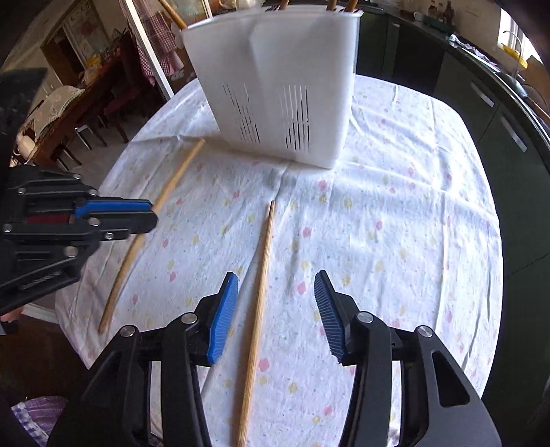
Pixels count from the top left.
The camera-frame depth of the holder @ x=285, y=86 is 0.137 metres.
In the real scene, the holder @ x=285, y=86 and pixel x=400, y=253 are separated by 0.170 metres, point to point.
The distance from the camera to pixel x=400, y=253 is 0.163 metres.
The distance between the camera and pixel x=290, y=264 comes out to 0.176 metres.
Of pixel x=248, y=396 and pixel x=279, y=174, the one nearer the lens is pixel x=248, y=396.
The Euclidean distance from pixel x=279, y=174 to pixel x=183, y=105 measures 0.278 metres.
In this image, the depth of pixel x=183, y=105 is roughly 0.330 metres.
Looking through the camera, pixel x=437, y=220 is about 0.170 metres away.
